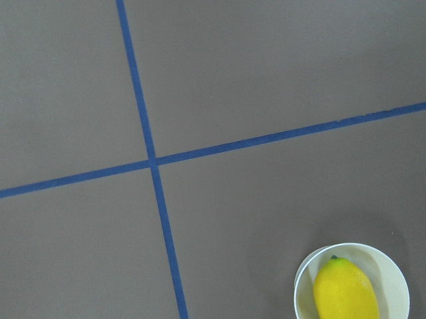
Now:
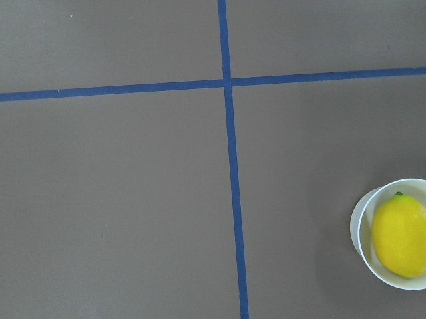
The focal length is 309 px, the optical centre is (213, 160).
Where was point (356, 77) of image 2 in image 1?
[280, 138]
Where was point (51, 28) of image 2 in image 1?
out of view
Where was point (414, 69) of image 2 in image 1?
[339, 122]
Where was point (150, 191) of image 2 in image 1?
[89, 282]
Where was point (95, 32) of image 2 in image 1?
[20, 131]
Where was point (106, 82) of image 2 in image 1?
[35, 178]
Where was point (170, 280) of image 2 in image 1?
out of view
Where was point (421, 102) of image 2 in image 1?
[350, 154]
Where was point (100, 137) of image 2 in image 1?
[35, 235]
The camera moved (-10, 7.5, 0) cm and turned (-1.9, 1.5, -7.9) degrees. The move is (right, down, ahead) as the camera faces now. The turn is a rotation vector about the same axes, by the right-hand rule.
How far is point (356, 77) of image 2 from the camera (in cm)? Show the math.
Match in image 1: (280, 138)
Lens distortion: small
With the camera's turn undone = (280, 138) rotated by (1.9, -1.5, 7.9) degrees = (275, 137)
Shift in x = 275 − 356 = -81 px
Pixels from centre = 275 − 213 = 62 px
Depth = (focal length × move right − pixels from centre × move ahead) ÷ shift = (309 × (-10) − 62 × 0) ÷ (-81) = (-3090 − 0) ÷ (-81) = -3090 ÷ (-81) = 38.1 cm
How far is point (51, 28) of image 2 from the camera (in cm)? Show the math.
Match in image 1: out of view, so can't triangulate
Depth ≈ 38.0 cm
